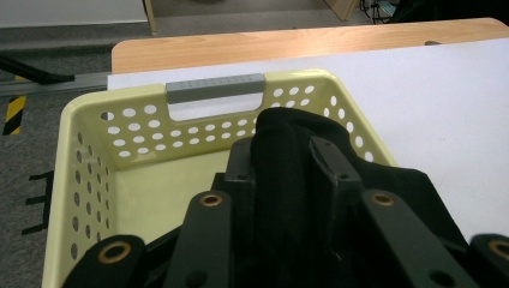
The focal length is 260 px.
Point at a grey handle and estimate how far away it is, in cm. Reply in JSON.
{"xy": [195, 90], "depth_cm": 19.7}
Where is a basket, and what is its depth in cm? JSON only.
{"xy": [141, 159], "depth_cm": 23.3}
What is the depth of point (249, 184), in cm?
7.8
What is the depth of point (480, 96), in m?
0.38
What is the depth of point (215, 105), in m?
0.30
